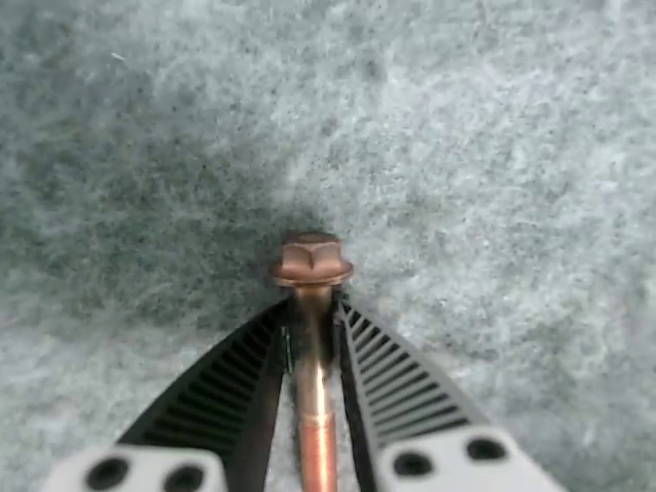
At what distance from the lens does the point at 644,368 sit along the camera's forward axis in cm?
13.0

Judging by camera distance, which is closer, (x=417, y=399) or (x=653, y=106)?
(x=417, y=399)

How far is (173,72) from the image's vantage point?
11.5cm

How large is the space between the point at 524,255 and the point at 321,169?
59 mm

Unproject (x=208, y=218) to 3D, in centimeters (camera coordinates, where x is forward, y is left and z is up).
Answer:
(12.0, 3.1, 0.7)

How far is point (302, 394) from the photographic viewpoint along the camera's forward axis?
0.118 meters

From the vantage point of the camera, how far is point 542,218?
0.124 meters

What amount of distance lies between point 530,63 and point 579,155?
2.7 centimetres

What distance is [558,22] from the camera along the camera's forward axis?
0.387 ft

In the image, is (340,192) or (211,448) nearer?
(211,448)

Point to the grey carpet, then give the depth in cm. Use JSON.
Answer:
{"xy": [492, 123], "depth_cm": 12.0}

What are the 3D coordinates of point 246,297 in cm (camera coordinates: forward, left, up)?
(12.2, 2.2, -1.3)

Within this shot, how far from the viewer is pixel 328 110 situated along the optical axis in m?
0.118

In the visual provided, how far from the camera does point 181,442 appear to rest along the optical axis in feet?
0.269

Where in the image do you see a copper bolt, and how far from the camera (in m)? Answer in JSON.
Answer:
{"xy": [313, 390], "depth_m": 0.116}

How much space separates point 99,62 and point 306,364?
91 mm

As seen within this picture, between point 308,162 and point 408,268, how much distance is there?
39 mm

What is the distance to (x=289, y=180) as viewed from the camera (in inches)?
4.70
